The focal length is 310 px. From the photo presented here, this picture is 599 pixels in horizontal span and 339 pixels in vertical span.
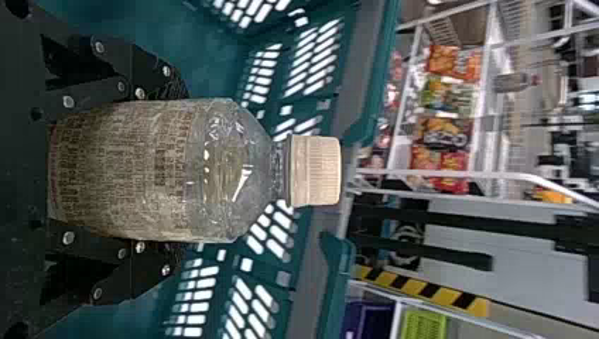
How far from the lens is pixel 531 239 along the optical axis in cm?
157.3

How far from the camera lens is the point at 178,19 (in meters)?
0.383

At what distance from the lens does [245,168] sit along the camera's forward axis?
13.2cm

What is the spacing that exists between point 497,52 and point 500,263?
1096mm

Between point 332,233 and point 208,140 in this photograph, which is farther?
point 332,233

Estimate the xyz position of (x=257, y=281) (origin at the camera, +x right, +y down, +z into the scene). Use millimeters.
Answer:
(-44, 107, 289)

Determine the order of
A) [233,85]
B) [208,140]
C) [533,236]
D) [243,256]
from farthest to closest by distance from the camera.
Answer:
[533,236] > [233,85] > [243,256] > [208,140]

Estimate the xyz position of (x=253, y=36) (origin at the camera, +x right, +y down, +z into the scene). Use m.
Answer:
(-0.071, -0.187, 0.432)

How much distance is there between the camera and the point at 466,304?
1.638 metres

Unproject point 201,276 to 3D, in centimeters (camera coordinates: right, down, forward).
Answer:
(-11.9, 12.5, 35.3)

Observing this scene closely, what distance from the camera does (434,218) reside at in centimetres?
117.0

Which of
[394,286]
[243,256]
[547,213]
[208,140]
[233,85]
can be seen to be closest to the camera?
[208,140]

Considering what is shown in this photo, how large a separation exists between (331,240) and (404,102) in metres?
1.092

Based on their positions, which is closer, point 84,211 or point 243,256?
point 84,211

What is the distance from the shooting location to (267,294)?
0.276 metres

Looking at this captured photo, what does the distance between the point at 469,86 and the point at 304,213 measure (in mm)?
1285

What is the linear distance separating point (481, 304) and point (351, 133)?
1.779m

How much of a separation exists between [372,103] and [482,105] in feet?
3.143

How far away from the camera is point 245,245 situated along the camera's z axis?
0.319m

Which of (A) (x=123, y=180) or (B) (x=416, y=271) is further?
(B) (x=416, y=271)

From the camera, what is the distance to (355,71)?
0.287 m

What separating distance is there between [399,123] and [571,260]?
1135mm

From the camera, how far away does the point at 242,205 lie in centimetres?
13.4
